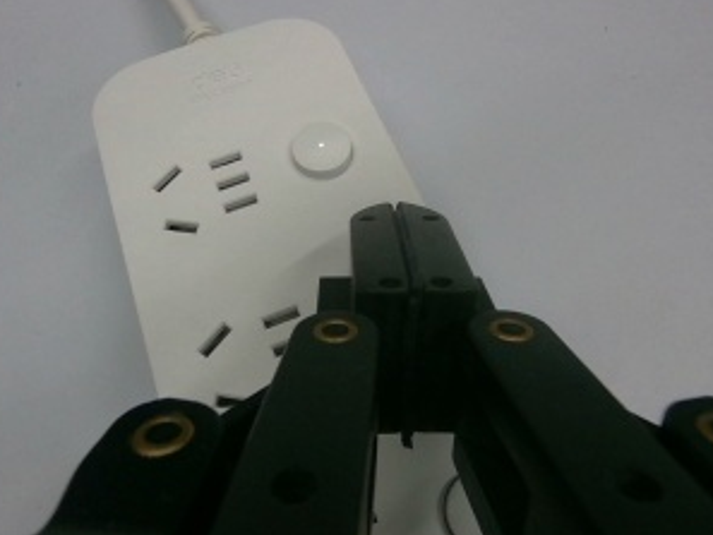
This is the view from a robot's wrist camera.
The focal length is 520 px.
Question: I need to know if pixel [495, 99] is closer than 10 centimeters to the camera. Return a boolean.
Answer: false

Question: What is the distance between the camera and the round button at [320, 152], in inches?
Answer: About 5.0 inches from the camera.

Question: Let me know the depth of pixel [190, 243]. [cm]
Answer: About 11.8 centimeters from the camera.

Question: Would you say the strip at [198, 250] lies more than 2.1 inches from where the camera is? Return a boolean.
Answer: true

